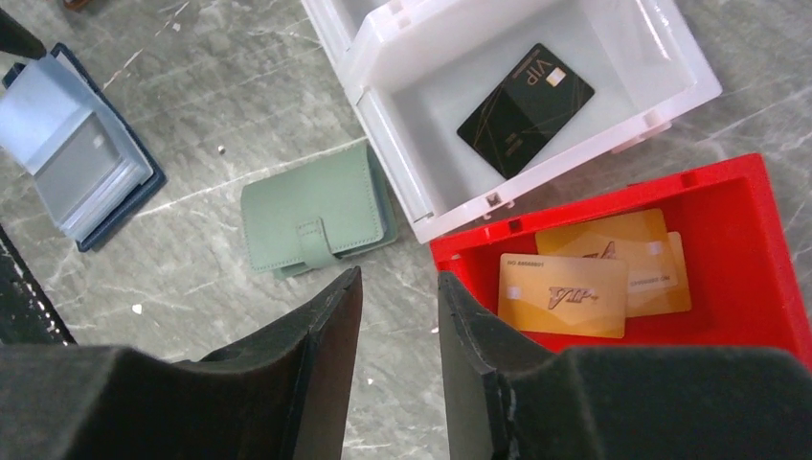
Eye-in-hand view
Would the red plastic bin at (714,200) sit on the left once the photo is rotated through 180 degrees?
Yes
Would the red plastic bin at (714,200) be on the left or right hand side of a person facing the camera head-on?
Left
